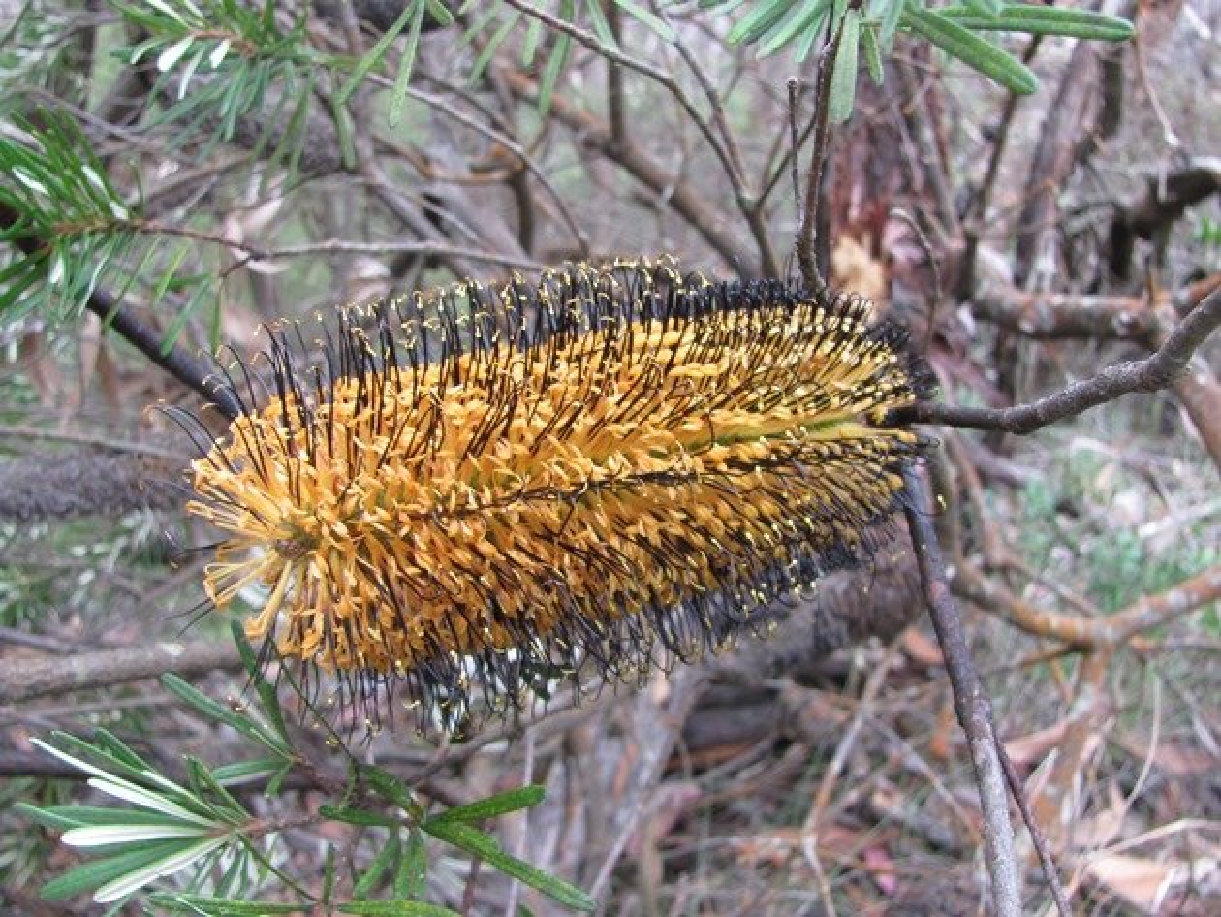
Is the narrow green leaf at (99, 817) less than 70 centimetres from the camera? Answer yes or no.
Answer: yes
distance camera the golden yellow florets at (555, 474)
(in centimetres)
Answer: 39.1 centimetres
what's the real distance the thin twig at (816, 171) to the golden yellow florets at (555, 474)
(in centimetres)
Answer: 8.8 centimetres
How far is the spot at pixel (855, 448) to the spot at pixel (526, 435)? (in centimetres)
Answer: 8.0 centimetres
